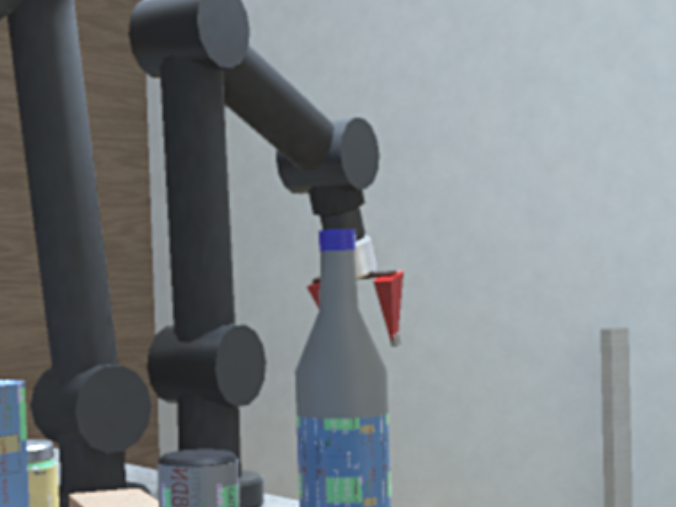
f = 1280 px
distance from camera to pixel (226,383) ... 1.40m
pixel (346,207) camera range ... 1.67m
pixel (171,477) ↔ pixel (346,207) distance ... 0.73m
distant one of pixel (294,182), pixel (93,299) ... pixel (294,182)
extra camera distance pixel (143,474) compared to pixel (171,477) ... 0.70m
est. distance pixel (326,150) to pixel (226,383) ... 0.37m
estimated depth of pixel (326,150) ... 1.63m
